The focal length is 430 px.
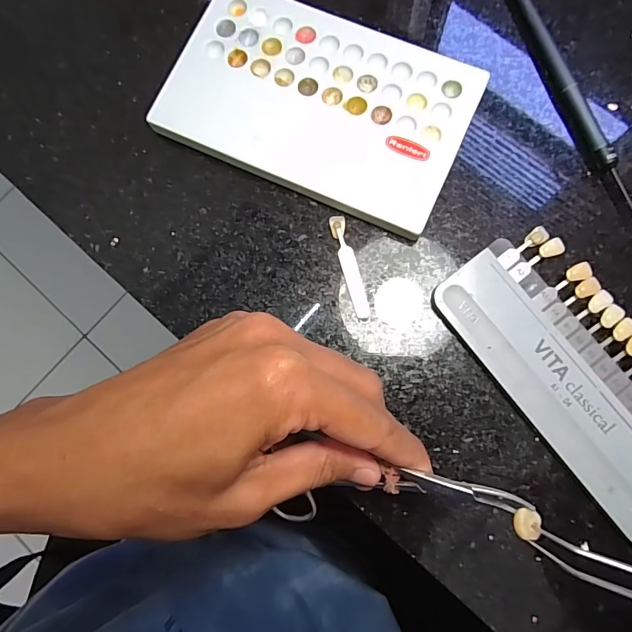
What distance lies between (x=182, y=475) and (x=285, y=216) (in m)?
0.139

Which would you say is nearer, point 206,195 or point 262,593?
point 206,195

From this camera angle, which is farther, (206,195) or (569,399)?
(206,195)

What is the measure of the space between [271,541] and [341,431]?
0.812 ft

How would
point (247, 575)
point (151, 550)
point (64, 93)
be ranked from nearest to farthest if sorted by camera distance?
point (64, 93)
point (247, 575)
point (151, 550)

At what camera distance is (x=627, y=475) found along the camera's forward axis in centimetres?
19.1

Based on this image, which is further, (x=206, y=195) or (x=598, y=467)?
(x=206, y=195)

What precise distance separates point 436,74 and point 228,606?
1.106ft

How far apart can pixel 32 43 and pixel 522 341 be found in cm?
31.1

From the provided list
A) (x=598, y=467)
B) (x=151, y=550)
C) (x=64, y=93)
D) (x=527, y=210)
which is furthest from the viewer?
(x=151, y=550)

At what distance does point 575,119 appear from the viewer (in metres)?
0.222

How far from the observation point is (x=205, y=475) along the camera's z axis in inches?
5.48

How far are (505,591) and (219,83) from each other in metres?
0.286

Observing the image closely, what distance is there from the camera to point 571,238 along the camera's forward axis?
0.705 feet

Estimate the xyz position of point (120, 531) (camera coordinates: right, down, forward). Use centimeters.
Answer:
(-6.1, 6.8, 13.8)

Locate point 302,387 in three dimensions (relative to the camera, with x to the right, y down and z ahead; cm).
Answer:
(-0.4, 2.3, 14.1)

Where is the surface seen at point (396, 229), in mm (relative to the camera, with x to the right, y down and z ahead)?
(40, -43, 214)

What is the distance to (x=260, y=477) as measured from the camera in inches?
6.12

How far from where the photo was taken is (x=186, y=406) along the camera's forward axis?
0.138m

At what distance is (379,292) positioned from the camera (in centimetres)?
21.8

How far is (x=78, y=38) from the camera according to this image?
0.821 ft

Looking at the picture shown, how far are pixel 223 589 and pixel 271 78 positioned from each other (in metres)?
0.312

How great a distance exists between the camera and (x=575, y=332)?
0.670 feet
